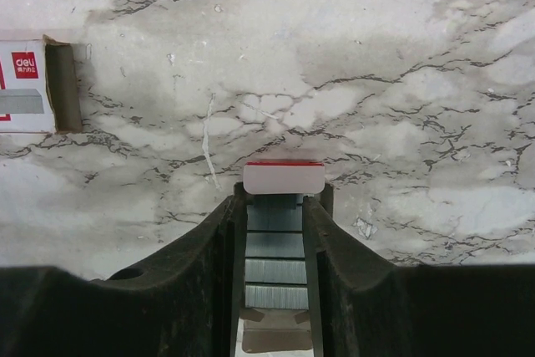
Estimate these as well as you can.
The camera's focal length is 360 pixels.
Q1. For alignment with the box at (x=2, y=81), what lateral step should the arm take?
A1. Left: 107 millimetres

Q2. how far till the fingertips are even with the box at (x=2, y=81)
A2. 33 millimetres

